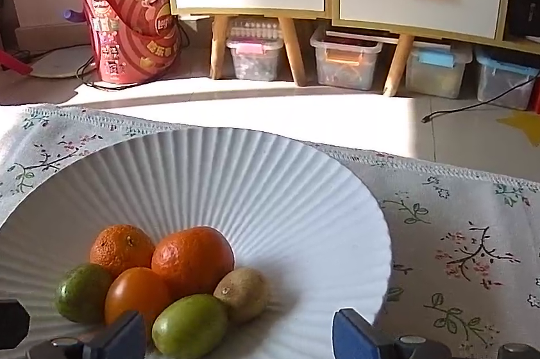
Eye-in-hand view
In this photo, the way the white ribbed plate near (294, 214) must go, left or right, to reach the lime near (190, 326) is left.
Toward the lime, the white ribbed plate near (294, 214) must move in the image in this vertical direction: down.
